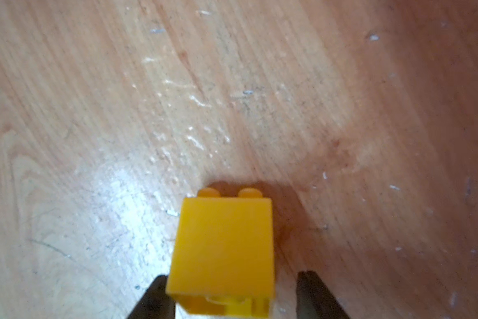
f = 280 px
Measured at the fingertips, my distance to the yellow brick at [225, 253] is 19 millimetres.
